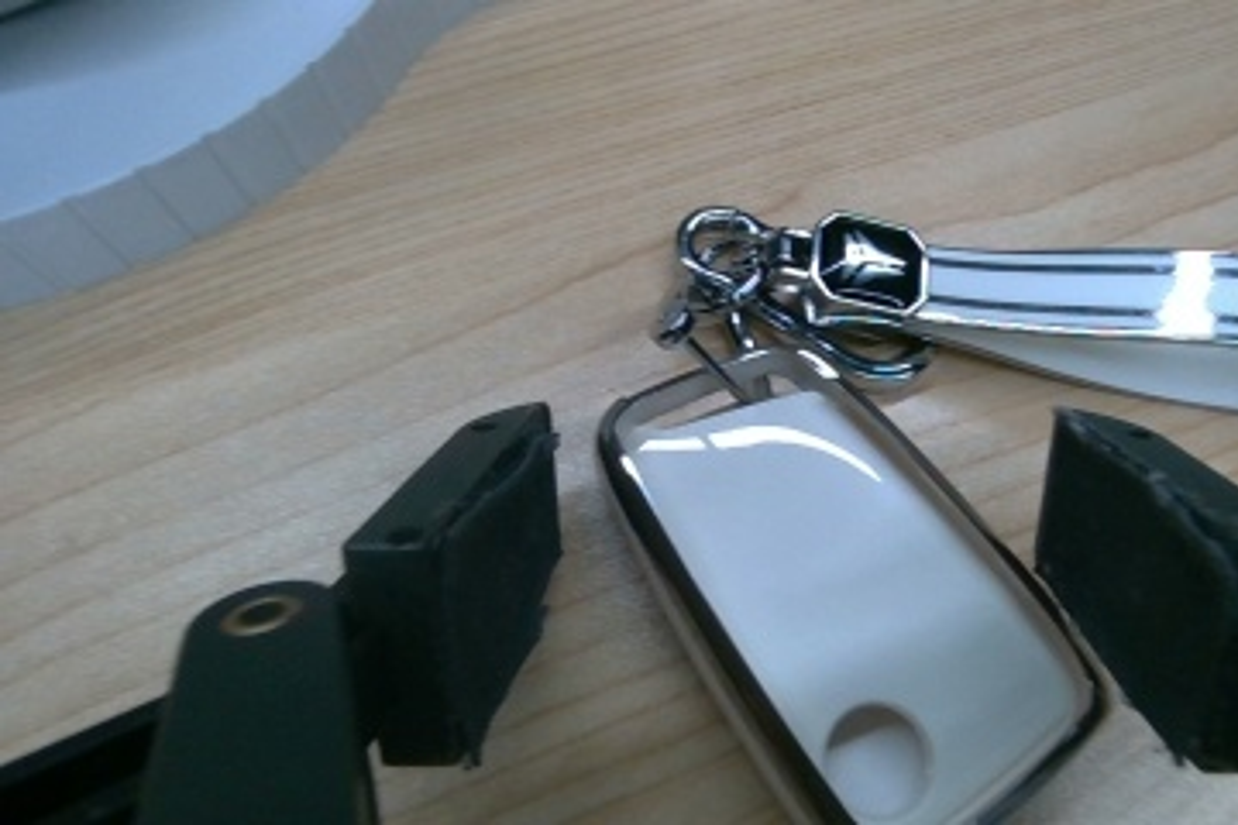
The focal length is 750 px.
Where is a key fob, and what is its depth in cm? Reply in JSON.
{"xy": [892, 665], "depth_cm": 8.7}
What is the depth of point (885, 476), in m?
0.10
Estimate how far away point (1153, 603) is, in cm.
7.2
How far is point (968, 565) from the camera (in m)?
0.09
